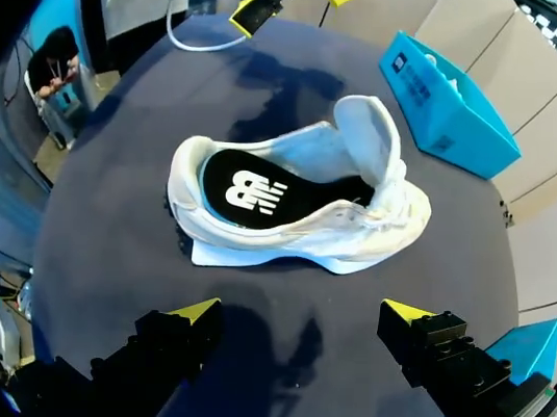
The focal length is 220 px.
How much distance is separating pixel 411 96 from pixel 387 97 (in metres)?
0.062

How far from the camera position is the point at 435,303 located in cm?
22.7

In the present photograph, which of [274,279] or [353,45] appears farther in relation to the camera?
[353,45]

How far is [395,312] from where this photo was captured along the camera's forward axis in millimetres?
79

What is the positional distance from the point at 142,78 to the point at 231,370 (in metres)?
0.516

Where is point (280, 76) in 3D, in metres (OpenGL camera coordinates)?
(-0.002, 0.258, -0.374)

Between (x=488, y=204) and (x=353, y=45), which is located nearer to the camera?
(x=488, y=204)

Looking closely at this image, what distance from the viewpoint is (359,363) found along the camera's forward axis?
0.187m

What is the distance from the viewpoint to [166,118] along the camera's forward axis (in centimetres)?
28.8

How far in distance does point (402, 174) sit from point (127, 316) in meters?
0.316

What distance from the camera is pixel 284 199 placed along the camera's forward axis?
178mm

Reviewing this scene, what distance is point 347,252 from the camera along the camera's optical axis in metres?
0.192

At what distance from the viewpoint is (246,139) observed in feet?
0.947

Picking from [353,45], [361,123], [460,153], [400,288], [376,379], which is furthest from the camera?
[353,45]

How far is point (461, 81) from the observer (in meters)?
0.444

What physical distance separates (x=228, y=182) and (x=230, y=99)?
23.9cm

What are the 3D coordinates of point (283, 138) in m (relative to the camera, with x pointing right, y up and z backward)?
(0.003, 0.058, -0.177)

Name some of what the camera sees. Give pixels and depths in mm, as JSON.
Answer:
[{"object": "shoe", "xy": [299, 241], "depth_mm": 156}, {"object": "exposed insole", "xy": [250, 190], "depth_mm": 161}]
